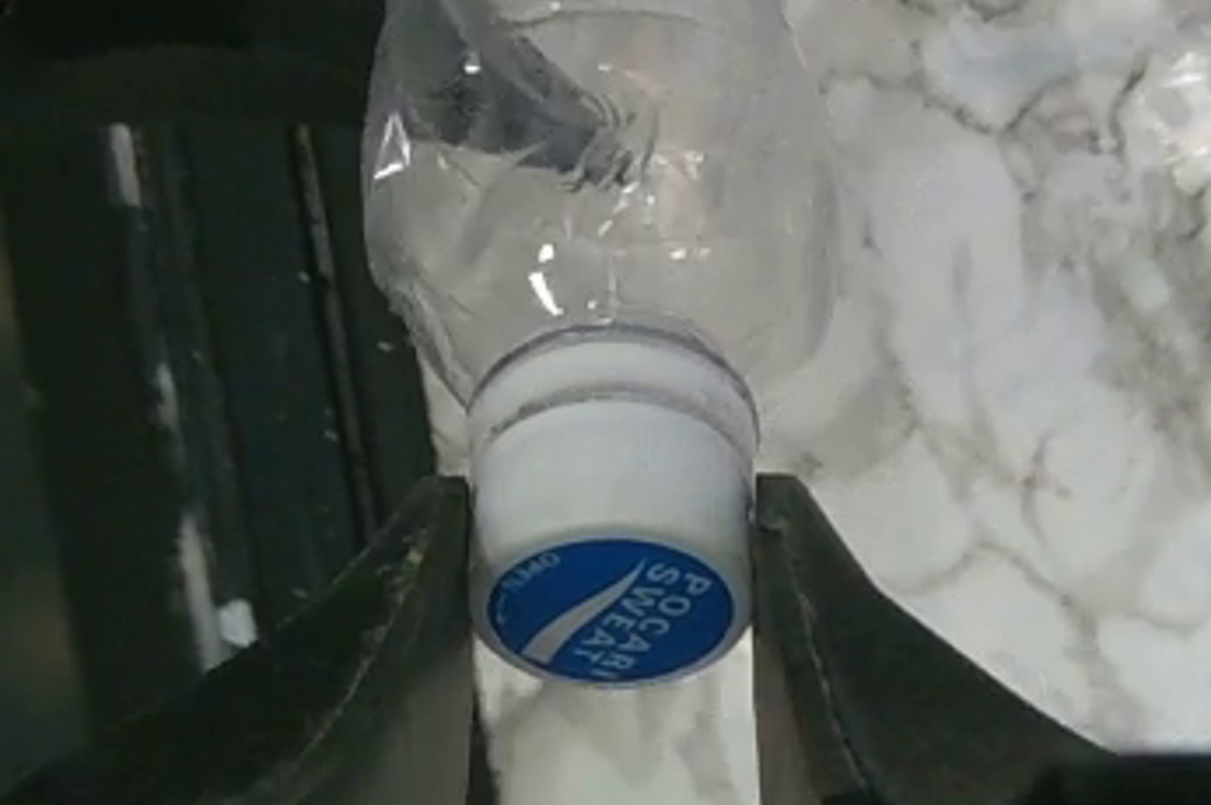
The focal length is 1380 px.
Planning a pinch grasp on the bottle cap @ x=610, y=432: how wide is it, in inches? Number only.
=> 1.0
Could you estimate how far the bottle cap @ x=610, y=432 is from the camera, in inches? Number only.
=> 5.3
